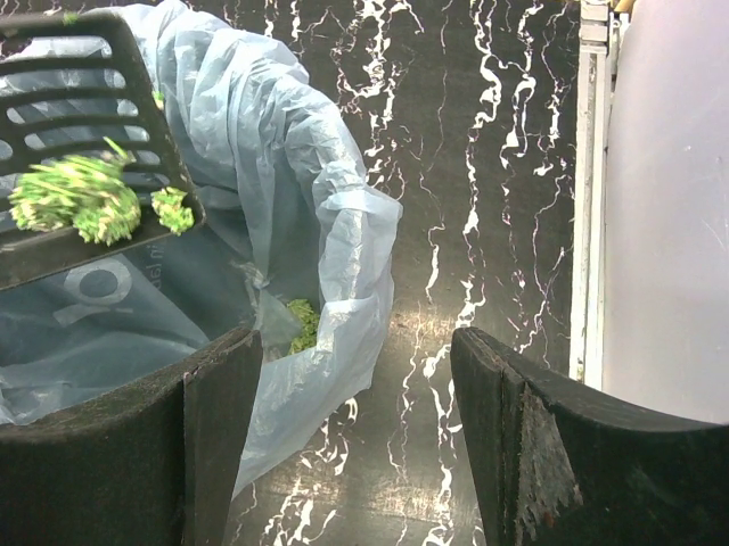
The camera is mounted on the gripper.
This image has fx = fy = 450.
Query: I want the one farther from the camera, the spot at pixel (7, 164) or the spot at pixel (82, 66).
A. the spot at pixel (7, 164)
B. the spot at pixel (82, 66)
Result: A
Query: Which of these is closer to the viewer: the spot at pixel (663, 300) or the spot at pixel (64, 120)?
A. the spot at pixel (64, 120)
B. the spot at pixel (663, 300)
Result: A
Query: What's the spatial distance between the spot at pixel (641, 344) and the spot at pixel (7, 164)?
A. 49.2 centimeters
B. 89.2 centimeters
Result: A
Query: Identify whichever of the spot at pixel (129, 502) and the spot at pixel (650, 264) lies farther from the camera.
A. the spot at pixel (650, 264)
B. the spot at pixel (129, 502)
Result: A
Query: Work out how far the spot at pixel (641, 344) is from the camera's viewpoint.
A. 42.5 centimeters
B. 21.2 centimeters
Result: A
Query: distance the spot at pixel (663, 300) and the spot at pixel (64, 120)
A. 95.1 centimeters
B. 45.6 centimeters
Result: B
